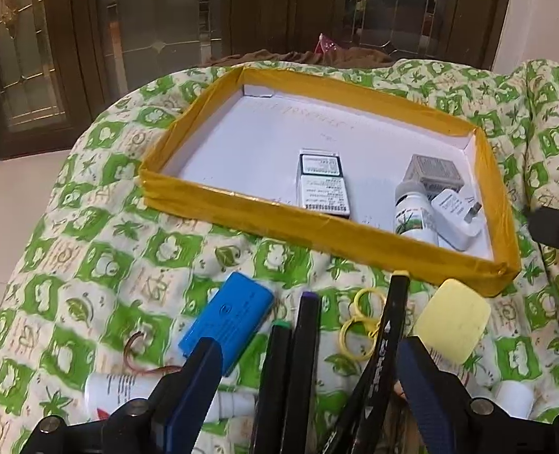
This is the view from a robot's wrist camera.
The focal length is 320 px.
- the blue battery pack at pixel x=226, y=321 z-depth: 7.6 in
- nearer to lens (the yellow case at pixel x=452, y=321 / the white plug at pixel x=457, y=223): the yellow case
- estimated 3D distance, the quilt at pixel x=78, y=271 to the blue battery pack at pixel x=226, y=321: 4.9 in
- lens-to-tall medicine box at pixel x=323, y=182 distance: 9.6 in
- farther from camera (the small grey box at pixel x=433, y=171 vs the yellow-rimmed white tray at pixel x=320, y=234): the small grey box
